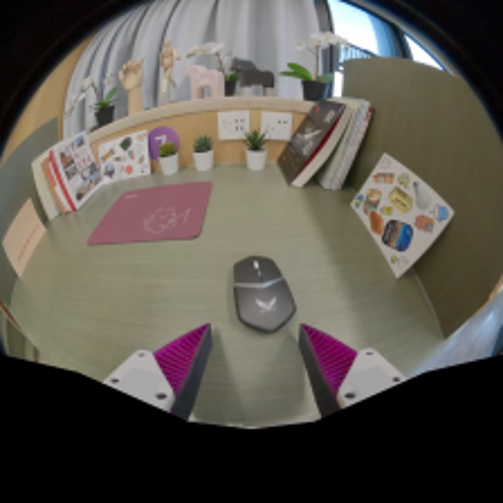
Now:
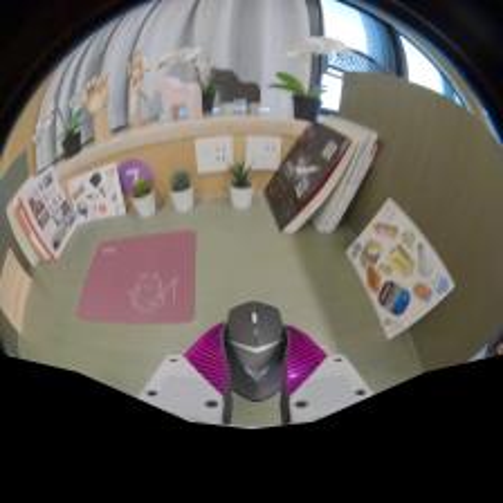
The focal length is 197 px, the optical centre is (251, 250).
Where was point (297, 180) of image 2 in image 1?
[304, 143]
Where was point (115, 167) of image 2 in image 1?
[145, 133]
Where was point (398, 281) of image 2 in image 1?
[399, 218]
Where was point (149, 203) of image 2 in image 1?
[173, 163]
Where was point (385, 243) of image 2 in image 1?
[384, 189]
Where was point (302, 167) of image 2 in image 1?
[308, 133]
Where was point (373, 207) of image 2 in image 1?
[373, 165]
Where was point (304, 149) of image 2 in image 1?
[310, 120]
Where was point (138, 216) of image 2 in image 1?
[161, 175]
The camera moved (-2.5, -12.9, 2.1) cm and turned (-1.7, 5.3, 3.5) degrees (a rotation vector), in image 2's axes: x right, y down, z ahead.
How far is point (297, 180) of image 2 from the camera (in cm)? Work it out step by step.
Match in image 1: (304, 143)
Lens distortion: too large to triangulate
Depth ≈ 40.5 cm
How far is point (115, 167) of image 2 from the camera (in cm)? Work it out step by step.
Match in image 1: (145, 133)
Lens distortion: too large to triangulate
Depth ≈ 38.6 cm
